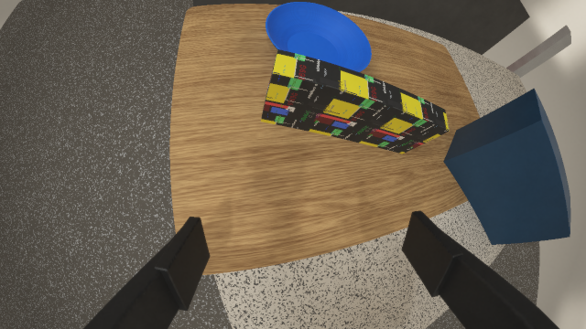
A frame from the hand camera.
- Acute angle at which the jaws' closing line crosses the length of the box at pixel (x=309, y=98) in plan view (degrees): 7
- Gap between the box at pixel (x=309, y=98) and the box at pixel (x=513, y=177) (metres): 0.096
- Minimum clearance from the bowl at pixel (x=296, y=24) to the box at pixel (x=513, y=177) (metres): 0.194
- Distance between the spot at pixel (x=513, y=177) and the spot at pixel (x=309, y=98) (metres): 0.312
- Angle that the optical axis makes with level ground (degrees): 69
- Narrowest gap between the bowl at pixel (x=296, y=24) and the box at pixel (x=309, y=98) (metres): 0.027
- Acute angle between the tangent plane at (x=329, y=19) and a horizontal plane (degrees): 47
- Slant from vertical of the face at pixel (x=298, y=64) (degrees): 90
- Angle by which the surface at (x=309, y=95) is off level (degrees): 90
